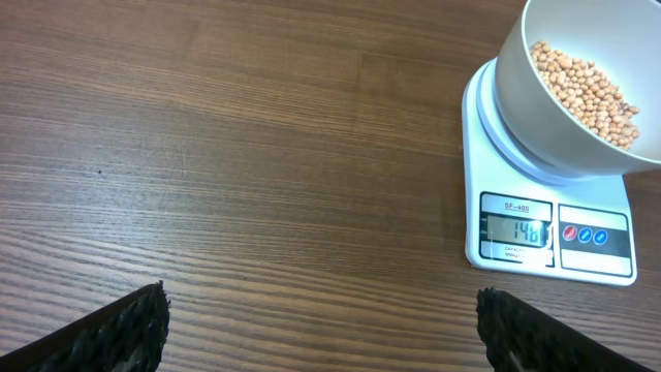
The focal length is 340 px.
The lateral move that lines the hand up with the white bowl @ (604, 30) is 24.5 cm right.
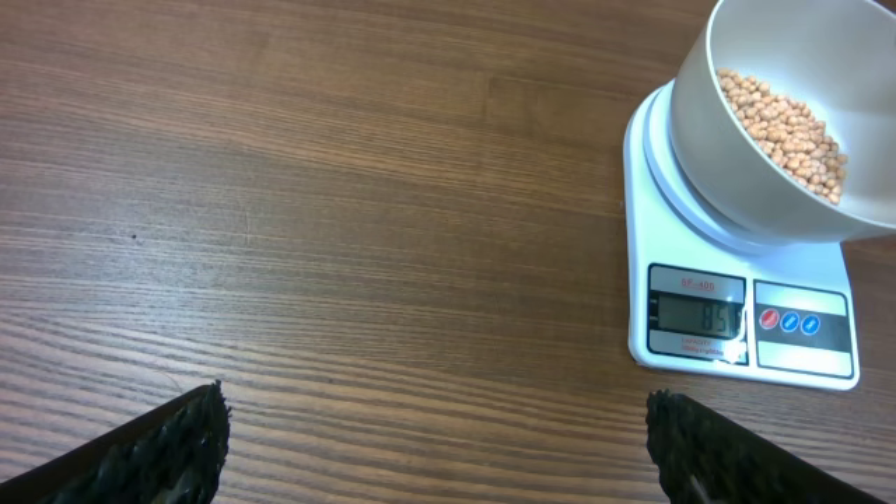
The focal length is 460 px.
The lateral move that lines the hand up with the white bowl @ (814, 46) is 24.1 cm right.
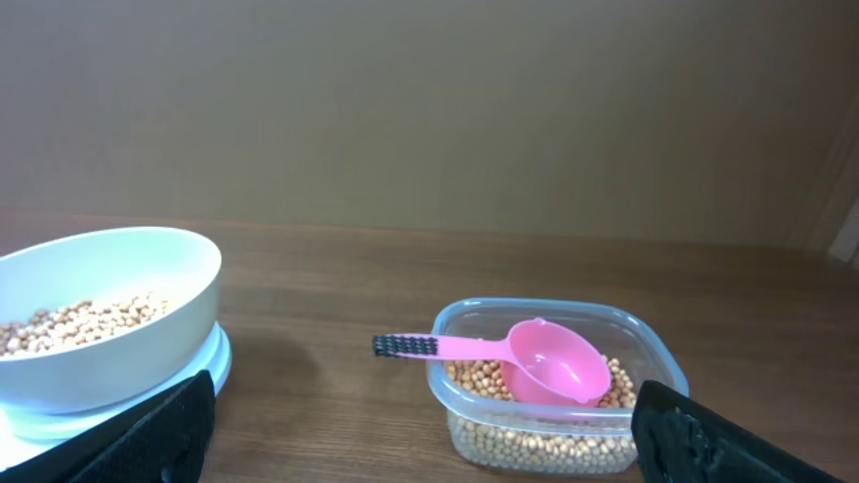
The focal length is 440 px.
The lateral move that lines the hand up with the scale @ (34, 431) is 23.8 cm left.
